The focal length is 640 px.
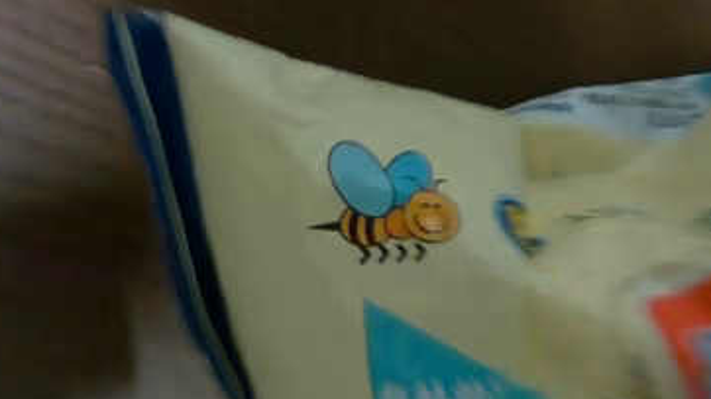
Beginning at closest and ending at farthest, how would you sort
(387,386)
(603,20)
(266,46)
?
(387,386) < (266,46) < (603,20)

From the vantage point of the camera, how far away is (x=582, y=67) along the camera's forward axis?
14.5 cm

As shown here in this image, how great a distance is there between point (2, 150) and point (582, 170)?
107 mm

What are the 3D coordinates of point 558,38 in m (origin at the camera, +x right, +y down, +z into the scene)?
(0.046, -0.036, 0.142)

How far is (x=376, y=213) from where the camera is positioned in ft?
0.286

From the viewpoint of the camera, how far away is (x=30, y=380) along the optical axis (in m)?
0.112

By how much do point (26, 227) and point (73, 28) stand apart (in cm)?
3.3

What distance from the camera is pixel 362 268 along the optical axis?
86 mm

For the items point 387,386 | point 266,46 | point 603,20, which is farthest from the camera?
point 603,20

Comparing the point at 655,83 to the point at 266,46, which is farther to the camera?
the point at 655,83

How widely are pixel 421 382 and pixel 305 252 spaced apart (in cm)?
2.3

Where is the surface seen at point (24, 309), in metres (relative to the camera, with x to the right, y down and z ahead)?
(-0.055, 0.018, 0.110)

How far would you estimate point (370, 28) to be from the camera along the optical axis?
0.412 ft

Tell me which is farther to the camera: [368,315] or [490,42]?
[490,42]

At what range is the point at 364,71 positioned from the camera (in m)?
0.126

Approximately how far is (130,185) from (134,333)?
26 millimetres

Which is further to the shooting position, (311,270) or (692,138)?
(692,138)

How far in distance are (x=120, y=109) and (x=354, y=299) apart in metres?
0.055

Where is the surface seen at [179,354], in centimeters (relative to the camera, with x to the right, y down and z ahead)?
(-3.2, 2.9, 12.0)

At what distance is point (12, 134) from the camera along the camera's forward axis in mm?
107

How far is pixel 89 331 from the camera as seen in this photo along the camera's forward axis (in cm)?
11.4

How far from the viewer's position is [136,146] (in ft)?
0.372
